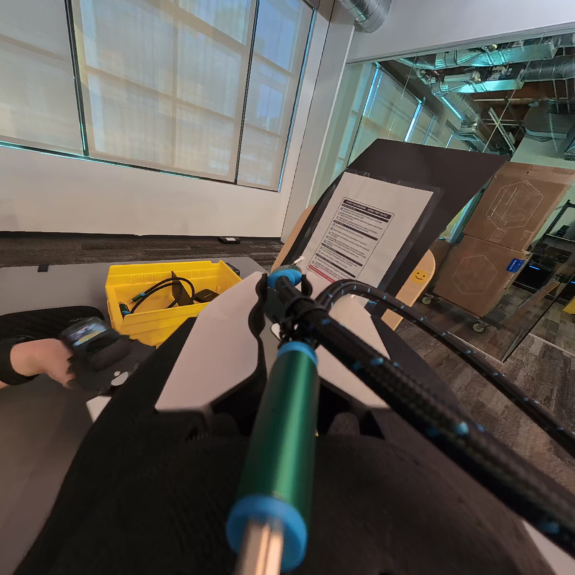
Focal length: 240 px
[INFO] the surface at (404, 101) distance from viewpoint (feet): 14.4
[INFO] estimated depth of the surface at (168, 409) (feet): 0.2
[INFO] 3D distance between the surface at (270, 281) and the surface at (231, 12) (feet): 11.8
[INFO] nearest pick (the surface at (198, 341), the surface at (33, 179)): surface at (198, 341)
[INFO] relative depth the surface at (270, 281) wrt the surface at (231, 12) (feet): -7.4
